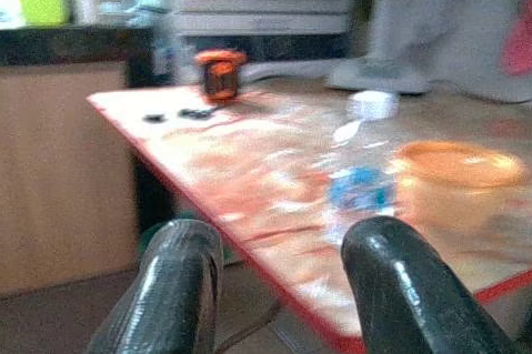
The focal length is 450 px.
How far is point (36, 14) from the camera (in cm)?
117.0
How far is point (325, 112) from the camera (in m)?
0.850
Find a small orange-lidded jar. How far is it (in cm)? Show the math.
Position in the image: (221, 72)
Endpoints: (220, 49), (220, 103)
Apparent size = 103 - 49 = 54 px
True size ≈ 10.3 cm
Distance from the camera = focal length * true size / apparent size = 450 * 10.3 / 54 = 85.8 cm
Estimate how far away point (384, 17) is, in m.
1.048
